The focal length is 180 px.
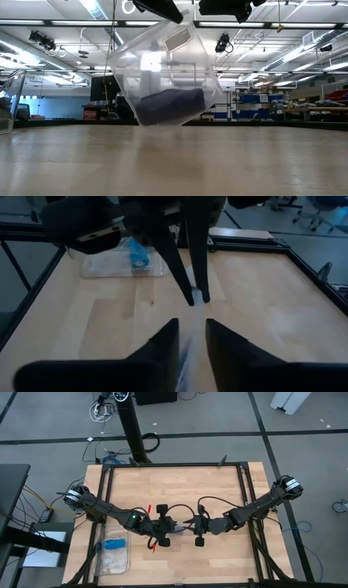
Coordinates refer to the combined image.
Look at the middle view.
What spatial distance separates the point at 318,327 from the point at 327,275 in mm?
210

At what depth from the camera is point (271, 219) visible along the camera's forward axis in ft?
11.464

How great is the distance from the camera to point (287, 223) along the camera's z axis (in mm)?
3415

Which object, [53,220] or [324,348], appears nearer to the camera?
[53,220]

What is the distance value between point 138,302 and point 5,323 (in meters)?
0.238

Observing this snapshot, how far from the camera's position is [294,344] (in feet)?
1.166

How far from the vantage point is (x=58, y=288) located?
1.273ft

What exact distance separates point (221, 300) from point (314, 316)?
0.743ft

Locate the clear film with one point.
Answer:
(191, 340)

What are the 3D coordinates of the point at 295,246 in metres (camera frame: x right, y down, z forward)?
(1.887, -0.755, 2.740)

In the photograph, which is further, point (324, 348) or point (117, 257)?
point (117, 257)

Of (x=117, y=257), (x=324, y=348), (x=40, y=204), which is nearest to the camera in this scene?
(x=324, y=348)

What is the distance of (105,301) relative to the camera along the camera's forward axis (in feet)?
1.240

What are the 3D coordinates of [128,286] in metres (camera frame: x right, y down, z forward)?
(-0.112, -0.021, 0.421)

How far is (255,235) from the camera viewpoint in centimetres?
70.2

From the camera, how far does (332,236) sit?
3.199 m

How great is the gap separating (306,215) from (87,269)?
4717 millimetres

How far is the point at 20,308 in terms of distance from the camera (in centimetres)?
33.9
